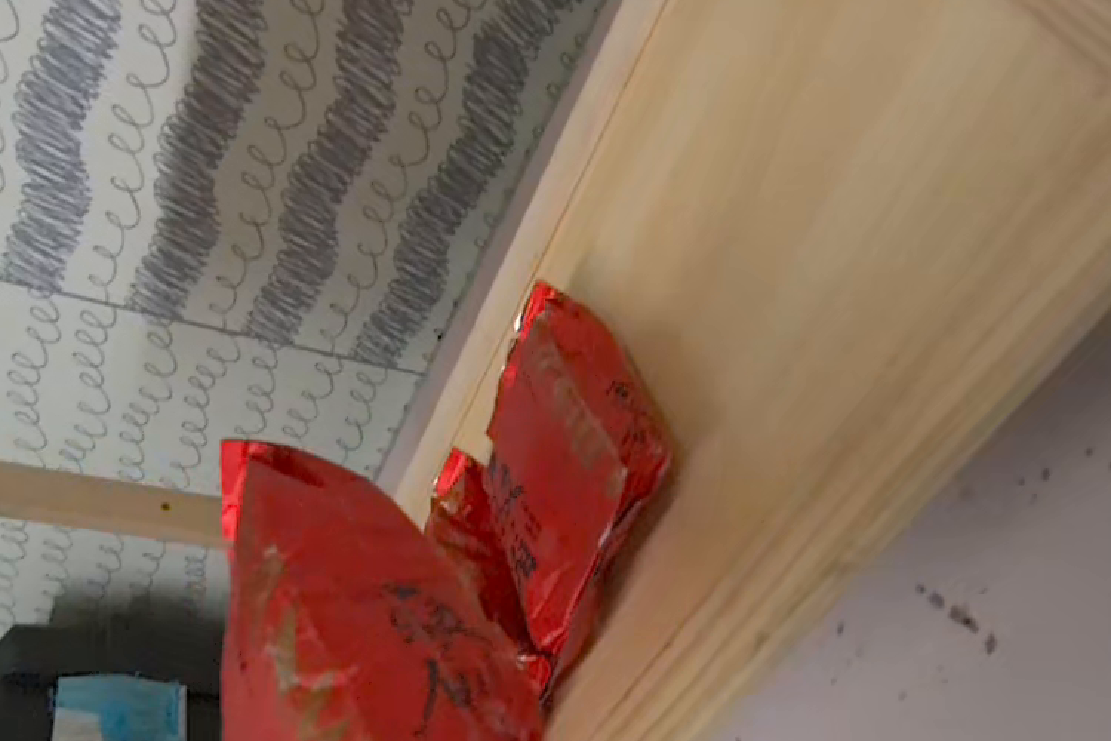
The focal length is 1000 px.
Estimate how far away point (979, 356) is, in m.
0.16
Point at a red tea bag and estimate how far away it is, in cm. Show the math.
Pixel: (578, 433)
Edge pixels: (525, 622), (611, 335)
Apparent span = √((611 - 525)² + (622 - 335)²) = 300 px
True span ≈ 7.3 cm
Distance = focal length · true span / apparent span = 1000 · 7.3 / 300 = 24.3 cm
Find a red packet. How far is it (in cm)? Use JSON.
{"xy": [379, 712], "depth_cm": 9.5}
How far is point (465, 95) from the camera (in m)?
0.42
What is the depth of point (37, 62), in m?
0.39
